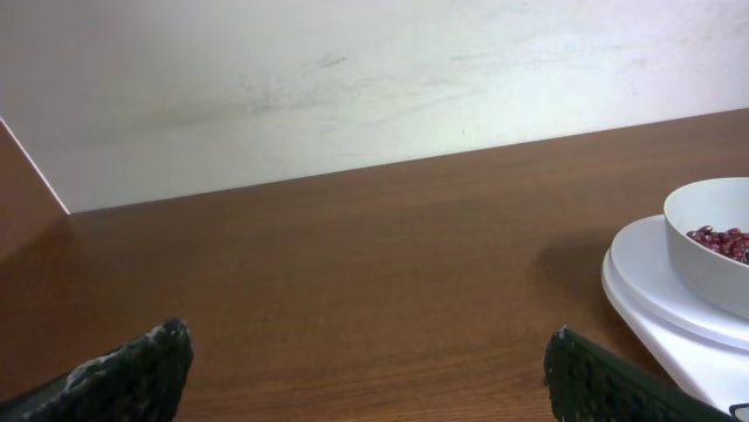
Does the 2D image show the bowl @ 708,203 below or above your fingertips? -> Above
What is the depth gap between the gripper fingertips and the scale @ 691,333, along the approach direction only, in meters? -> 0.113 m
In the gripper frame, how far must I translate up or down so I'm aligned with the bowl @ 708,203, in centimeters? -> Down by 4.9 cm
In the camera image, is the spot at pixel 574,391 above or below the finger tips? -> Below
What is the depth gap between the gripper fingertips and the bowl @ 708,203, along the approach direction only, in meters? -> 0.192 m
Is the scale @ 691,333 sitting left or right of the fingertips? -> Right
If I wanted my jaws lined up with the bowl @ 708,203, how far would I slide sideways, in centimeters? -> Right by 25.6 cm
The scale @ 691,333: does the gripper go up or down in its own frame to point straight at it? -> Down
